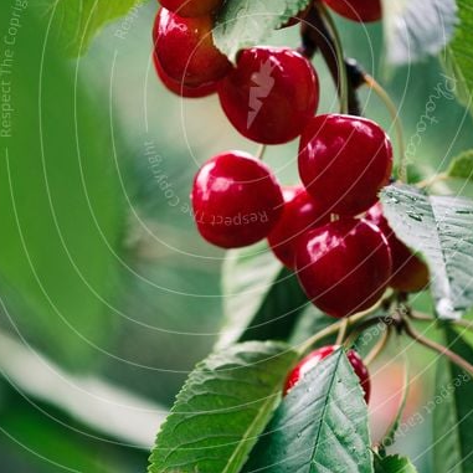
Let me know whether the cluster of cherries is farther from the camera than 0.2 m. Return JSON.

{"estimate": true}

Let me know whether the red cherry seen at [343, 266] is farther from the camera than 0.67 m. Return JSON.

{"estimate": false}

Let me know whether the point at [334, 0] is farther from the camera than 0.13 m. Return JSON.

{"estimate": true}

